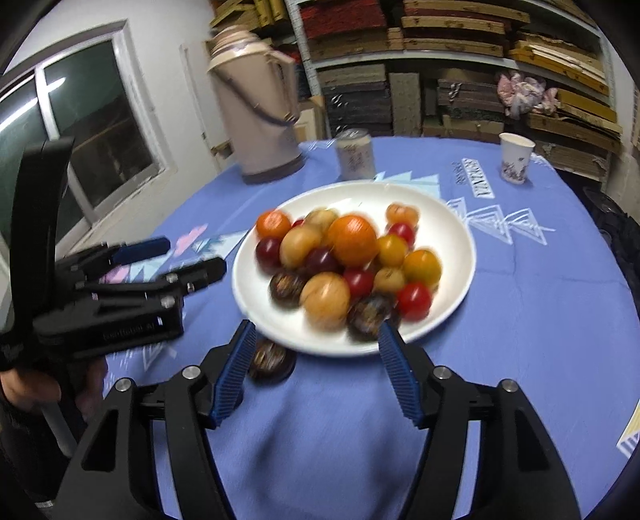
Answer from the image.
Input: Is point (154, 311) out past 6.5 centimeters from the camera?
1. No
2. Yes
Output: 2
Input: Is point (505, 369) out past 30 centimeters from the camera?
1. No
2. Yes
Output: 1
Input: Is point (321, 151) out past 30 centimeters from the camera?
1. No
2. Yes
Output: 2
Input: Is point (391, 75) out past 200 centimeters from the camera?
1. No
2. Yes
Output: 1
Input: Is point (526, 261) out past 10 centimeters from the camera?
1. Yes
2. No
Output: 1
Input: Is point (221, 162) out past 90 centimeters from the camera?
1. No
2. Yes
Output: 2
